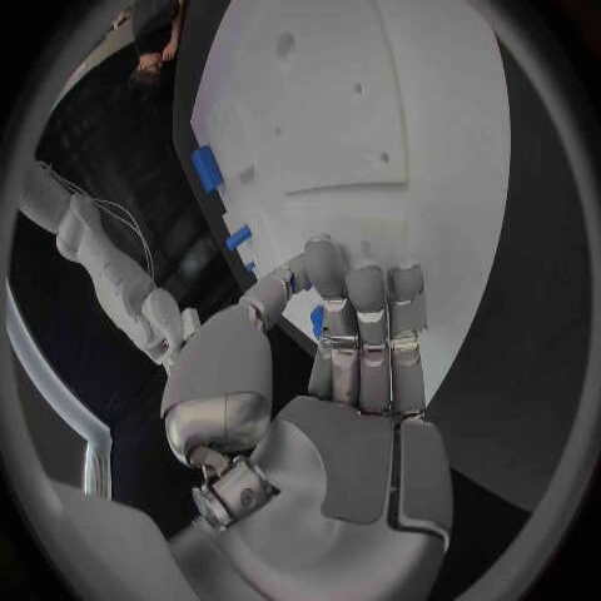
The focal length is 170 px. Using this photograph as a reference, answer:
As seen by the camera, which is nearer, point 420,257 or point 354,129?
point 354,129

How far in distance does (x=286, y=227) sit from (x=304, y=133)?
0.088m

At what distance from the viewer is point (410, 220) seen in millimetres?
87

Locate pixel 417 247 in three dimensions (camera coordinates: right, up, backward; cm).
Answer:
(7.1, 2.7, -9.1)

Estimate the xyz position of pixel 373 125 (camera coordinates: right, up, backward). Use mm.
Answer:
(35, 70, -64)

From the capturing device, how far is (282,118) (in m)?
0.098

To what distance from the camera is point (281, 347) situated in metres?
0.857

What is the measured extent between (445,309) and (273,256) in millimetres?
206

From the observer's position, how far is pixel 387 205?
0.302 ft

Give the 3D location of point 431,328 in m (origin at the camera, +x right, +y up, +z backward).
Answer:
(0.101, -0.018, -0.112)

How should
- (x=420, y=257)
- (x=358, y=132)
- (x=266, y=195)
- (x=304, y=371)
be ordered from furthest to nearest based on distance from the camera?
1. (x=304, y=371)
2. (x=266, y=195)
3. (x=420, y=257)
4. (x=358, y=132)

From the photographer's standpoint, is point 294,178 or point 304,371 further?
point 304,371

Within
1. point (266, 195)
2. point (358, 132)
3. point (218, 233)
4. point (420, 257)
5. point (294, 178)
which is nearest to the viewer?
point (358, 132)

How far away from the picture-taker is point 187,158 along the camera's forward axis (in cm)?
33.8

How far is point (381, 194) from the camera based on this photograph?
9.1 cm

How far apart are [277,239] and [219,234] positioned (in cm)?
38.3

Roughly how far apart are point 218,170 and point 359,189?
0.230 metres

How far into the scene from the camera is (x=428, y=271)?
0.305 ft

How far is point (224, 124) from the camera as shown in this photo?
0.481 ft

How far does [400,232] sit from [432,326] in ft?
0.220

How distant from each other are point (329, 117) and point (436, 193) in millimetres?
69

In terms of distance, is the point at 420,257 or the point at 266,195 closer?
the point at 420,257

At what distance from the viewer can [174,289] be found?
0.867 metres
